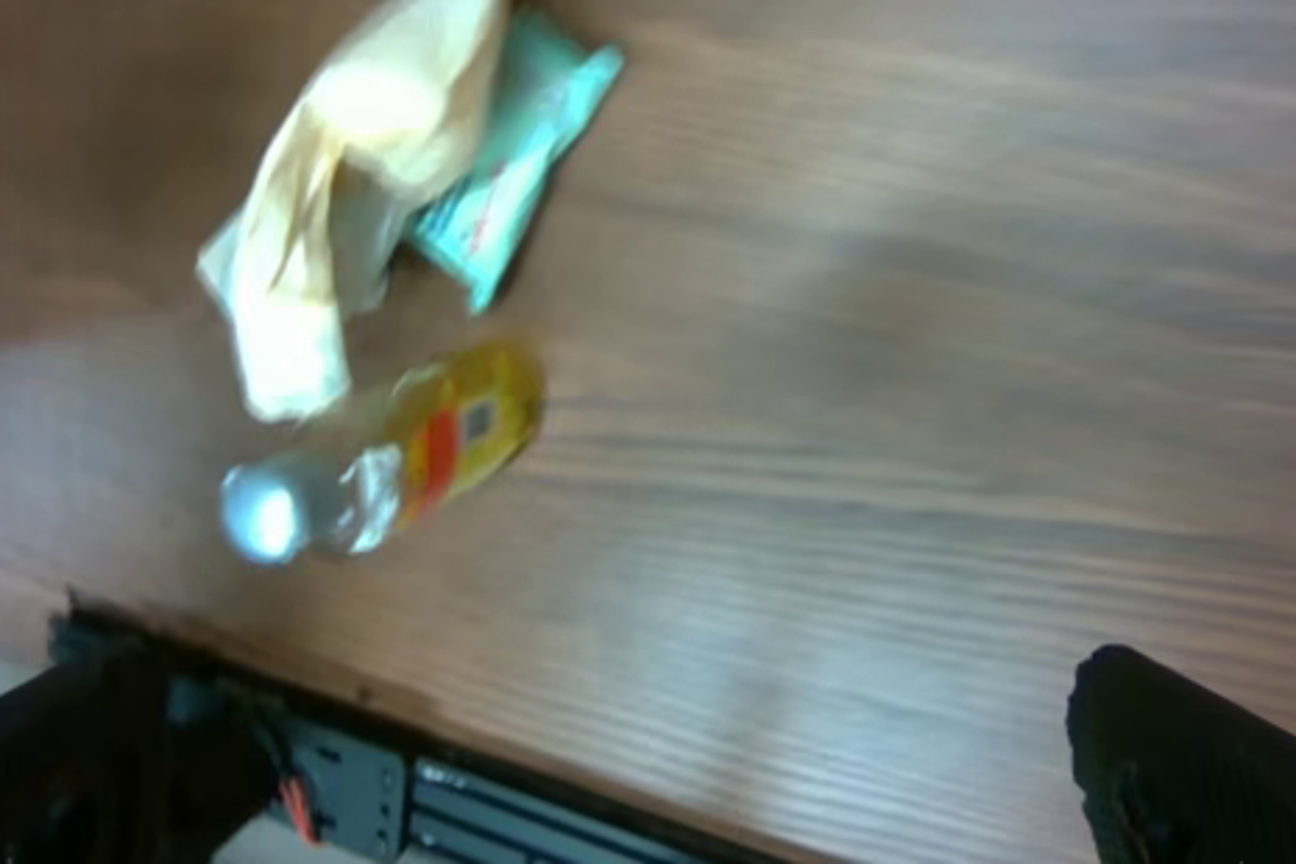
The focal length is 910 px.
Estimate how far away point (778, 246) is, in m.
0.376
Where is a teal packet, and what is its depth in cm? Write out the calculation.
Pixel: (553, 79)
Endpoints: (452, 272), (568, 40)
Size in the image = √((568 − 452)² + (272 − 40)²) = 259 px
Actual size ≈ 10.9 cm
Depth = focal length × actual size ÷ size in the image = 910 × 10.9 ÷ 259 = 38.3 cm
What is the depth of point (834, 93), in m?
0.359
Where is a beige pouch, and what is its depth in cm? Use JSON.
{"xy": [380, 135], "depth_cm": 30.1}
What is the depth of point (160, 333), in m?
0.490
